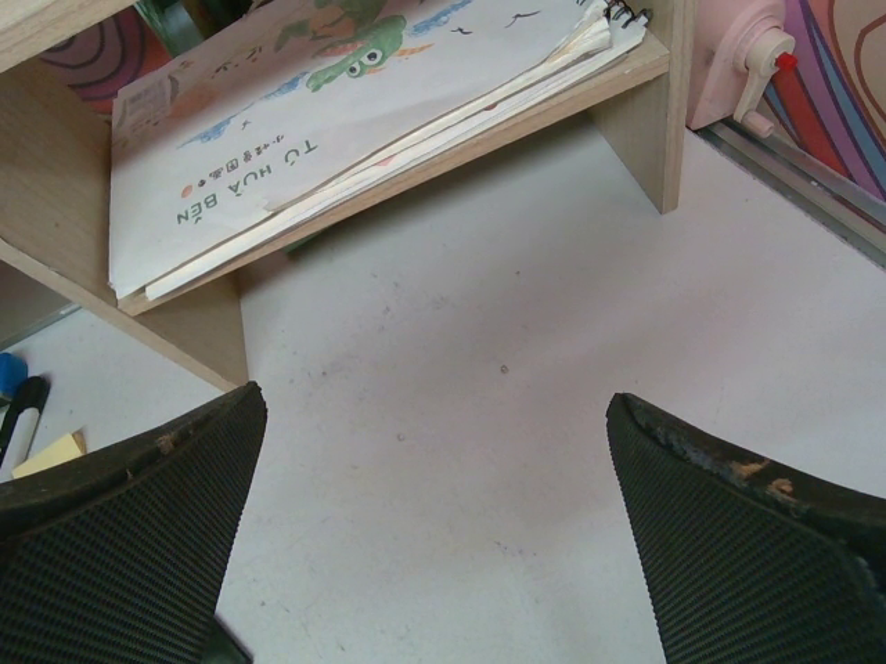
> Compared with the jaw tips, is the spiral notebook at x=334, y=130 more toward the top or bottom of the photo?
Top.
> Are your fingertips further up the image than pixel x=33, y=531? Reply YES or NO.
YES.
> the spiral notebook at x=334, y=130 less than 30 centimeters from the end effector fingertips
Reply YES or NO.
YES.
